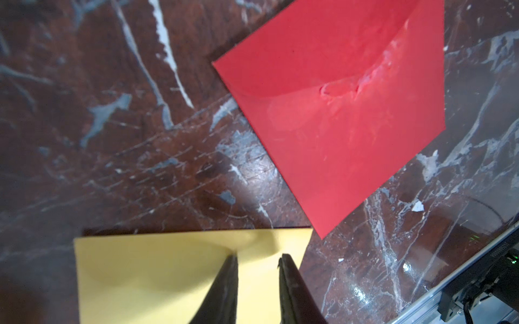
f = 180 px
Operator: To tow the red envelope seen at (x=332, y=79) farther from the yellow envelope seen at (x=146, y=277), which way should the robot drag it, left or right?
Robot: right
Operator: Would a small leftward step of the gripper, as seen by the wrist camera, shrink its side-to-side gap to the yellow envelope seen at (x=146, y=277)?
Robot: yes
